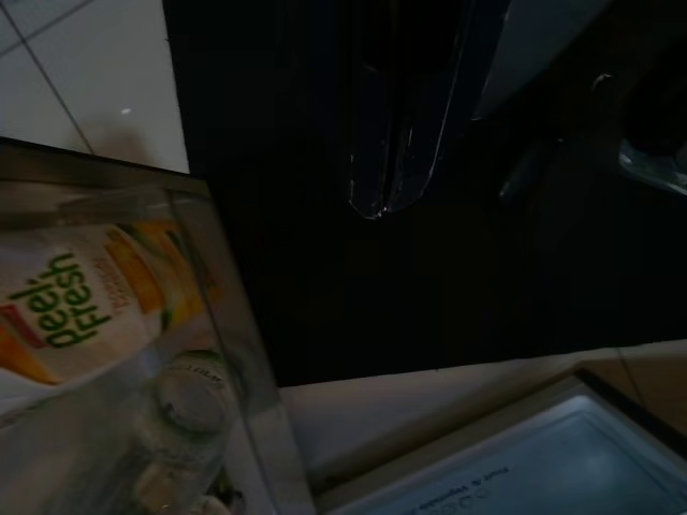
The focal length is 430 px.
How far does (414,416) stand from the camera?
66.7cm

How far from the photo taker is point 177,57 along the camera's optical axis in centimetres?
60.3

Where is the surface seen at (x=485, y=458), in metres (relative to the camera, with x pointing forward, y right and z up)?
(0.579, 0.194, -0.267)

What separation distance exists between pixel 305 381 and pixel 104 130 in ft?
1.568

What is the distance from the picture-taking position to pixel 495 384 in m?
0.660

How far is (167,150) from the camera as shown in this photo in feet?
2.040

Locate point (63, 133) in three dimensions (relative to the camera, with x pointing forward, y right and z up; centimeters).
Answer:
(61.5, -40.8, 19.0)

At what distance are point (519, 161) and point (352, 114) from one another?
61.5 cm

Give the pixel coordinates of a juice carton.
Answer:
[75,302]

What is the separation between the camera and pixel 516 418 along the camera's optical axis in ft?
1.995

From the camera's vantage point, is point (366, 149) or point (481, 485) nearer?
point (366, 149)

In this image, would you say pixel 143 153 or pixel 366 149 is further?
pixel 143 153

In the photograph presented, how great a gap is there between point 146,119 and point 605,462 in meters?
0.759

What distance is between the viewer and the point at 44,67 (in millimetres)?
604

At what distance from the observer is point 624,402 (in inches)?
21.44

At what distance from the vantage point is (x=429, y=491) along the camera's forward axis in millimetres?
574

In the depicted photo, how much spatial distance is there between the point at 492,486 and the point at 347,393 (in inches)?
9.34
